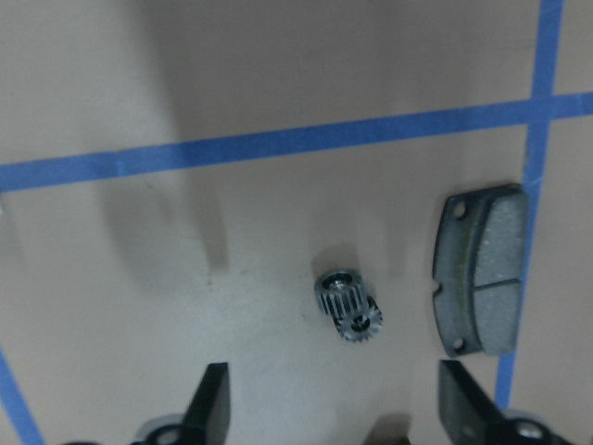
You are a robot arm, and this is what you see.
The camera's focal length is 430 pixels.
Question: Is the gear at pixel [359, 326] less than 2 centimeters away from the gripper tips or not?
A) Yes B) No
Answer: B

